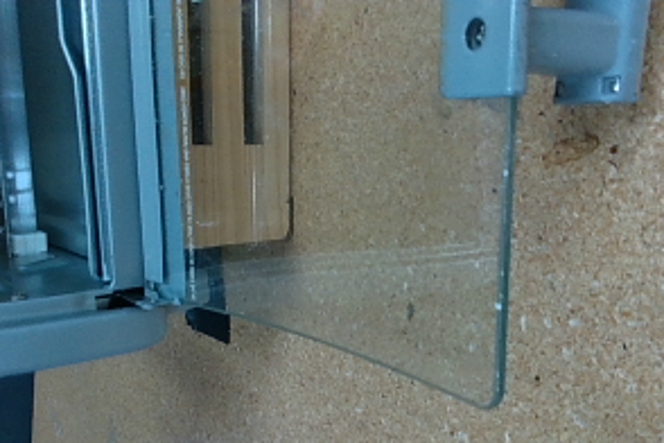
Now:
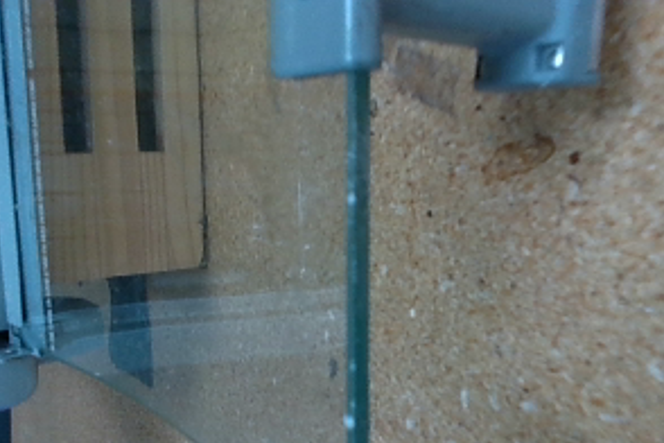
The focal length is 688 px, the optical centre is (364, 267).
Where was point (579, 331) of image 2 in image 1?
[614, 267]
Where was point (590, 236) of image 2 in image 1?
[624, 202]
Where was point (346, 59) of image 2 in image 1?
[507, 90]
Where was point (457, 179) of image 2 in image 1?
[522, 165]
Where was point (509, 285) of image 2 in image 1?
[561, 239]
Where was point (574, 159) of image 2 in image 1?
[613, 150]
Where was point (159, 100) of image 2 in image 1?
[260, 103]
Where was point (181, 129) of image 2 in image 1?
[275, 126]
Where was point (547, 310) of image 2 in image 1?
[591, 255]
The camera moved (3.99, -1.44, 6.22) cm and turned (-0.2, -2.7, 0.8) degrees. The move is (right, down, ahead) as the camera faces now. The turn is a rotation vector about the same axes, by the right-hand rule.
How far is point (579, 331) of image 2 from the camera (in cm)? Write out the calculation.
Same point in image 1: (614, 267)
Lens distortion: small
Without the rotation = (614, 267) rotated by (0.2, 2.7, -0.8) degrees = (651, 261)
Parallax in x = 651 - 579 = 72 px
Pixels from centre = 651 - 364 = 287 px
Depth = (focal length * move right - pixels from centre * move ahead) / parallax = (688 * 3.99 - 287 * 6.22) / 72 = (2745.12 - 1785.14) / 72 = 959.98 / 72 = 13.3 cm
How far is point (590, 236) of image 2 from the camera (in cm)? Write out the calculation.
Same point in image 1: (624, 202)
Lens distortion: small
Without the rotation = (624, 202) rotated by (0.2, 2.7, -0.8) degrees = (661, 194)
Parallax in x = 661 - 590 = 71 px
Pixels from centre = 661 - 364 = 297 px
Depth = (focal length * move right - pixels from centre * move ahead) / parallax = (688 * 3.99 - 297 * 6.22) / 71 = (2745.12 - 1847.34) / 71 = 897.78 / 71 = 12.6 cm
